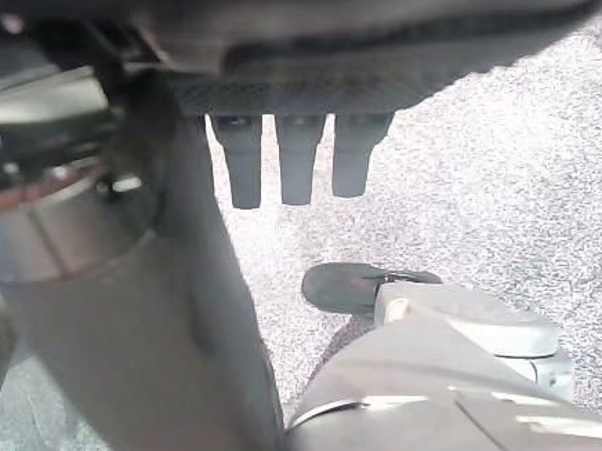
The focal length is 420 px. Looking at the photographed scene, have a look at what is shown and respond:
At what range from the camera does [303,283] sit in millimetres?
570

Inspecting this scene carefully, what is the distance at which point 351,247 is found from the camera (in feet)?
1.85

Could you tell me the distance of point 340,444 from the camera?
0.302 feet

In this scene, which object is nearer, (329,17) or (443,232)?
(329,17)

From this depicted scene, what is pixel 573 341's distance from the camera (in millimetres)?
519

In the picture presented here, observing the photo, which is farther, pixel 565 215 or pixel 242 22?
pixel 565 215

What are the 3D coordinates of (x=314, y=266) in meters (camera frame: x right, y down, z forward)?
(0.016, 0.057, 0.572)

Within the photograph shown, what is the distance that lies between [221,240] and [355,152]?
0.228 ft

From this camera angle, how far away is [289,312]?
575 mm

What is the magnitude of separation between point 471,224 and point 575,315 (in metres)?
0.15

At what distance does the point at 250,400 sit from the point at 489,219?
0.53 m

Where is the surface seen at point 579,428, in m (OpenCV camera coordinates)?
(0.059, 0.044, 0.094)

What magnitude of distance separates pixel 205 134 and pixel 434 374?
0.323 feet

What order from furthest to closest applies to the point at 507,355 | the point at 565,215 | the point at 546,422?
the point at 565,215 → the point at 507,355 → the point at 546,422

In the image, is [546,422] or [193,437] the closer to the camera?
[193,437]

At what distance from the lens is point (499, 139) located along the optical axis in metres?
0.54

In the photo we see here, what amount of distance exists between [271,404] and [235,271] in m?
0.03

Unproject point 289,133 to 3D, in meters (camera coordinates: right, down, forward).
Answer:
(-0.003, -0.024, 0.110)

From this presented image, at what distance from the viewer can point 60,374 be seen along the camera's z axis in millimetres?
57

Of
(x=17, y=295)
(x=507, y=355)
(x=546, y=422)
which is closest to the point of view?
(x=17, y=295)

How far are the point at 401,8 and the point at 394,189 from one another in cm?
51.7

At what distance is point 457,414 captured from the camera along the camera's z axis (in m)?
0.10

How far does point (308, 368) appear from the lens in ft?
1.86
